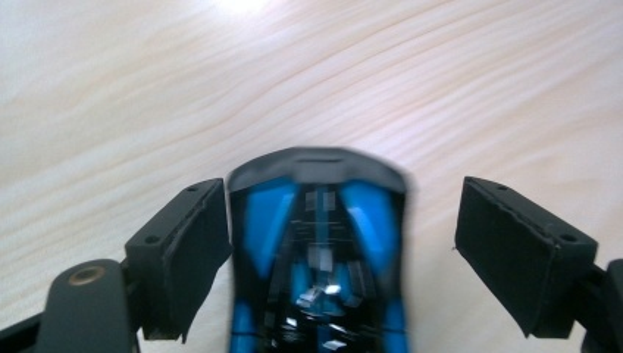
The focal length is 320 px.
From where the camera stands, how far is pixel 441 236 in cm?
14.7

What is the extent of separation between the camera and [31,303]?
0.125 metres

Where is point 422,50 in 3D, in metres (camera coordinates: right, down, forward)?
(0.064, -0.073, 0.183)

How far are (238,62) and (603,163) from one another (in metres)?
0.200

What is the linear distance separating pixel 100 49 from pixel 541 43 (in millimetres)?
253

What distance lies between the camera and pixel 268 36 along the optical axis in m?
0.178

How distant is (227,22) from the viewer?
17.9cm

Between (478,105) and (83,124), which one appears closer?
(83,124)

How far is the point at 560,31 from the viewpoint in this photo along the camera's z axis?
0.197 meters

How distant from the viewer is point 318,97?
16.7 cm

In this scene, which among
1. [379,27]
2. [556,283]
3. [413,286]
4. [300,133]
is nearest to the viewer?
[556,283]

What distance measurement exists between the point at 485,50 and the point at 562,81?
0.047 meters

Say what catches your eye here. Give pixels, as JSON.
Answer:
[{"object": "car", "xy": [319, 258]}]

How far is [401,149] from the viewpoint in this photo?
161mm

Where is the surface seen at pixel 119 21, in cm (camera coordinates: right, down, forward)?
(-10.5, -8.5, 17.4)

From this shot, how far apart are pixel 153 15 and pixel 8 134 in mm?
93

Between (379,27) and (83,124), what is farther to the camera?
(379,27)

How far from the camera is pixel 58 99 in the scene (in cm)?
15.5
